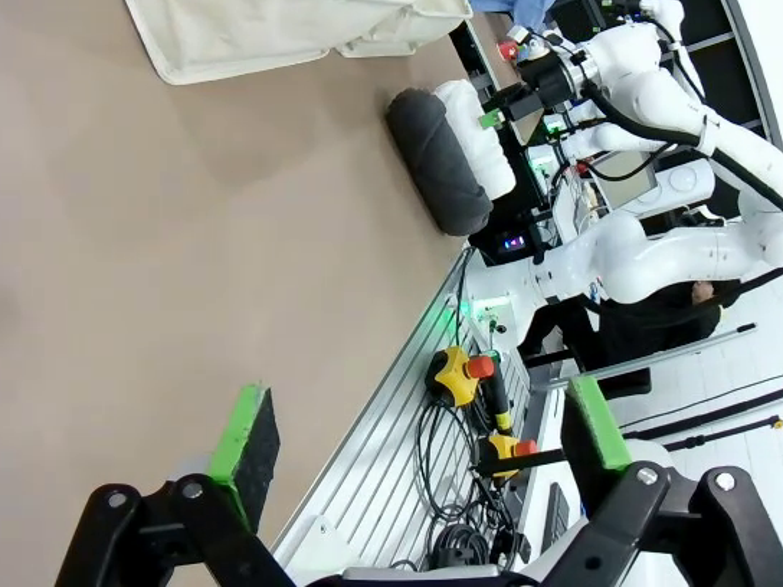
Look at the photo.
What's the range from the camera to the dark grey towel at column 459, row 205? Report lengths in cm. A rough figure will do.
about 69cm
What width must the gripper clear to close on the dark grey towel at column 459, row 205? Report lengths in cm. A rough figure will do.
about 7cm
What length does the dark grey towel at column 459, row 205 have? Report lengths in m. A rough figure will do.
about 0.21m
